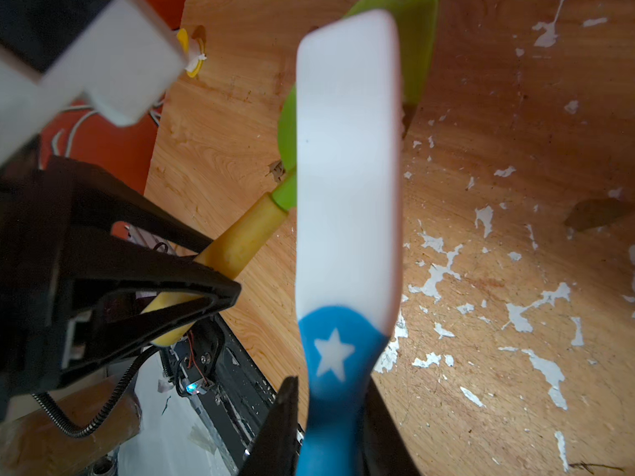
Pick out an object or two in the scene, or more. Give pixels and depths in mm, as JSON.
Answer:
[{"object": "white brush", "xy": [347, 161], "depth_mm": 69}]

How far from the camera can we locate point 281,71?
317mm

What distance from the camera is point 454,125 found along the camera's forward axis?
194mm

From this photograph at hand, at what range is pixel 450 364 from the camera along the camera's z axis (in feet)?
0.627

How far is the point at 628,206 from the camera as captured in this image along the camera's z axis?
0.137m

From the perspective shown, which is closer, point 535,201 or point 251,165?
point 535,201

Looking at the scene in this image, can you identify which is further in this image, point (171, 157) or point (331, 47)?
point (171, 157)

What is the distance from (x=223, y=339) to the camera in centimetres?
37.7

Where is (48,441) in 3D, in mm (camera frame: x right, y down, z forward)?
(-437, 309, 480)

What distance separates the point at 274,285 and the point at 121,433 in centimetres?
46.7

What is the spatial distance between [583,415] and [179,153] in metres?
0.549

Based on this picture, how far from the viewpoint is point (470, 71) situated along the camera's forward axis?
0.614 ft

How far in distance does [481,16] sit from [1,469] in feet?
2.584

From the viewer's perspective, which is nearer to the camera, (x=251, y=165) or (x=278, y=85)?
(x=278, y=85)

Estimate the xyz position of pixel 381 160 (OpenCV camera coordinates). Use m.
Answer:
(0.015, -0.017, 0.066)

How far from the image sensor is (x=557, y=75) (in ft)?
0.514

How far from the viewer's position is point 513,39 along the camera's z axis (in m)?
0.171

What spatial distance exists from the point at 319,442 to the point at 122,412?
64.3 centimetres
